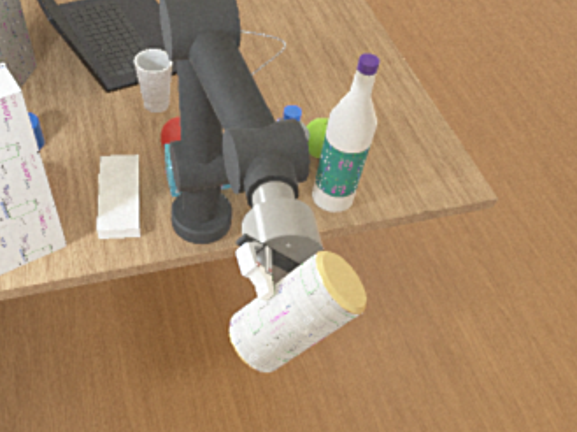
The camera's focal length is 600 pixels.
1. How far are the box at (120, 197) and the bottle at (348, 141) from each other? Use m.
The distance is about 0.396 metres.
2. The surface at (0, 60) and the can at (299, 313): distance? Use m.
That's roughly 0.872 metres.
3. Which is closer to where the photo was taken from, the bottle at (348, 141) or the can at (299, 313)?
The closer one is the can.
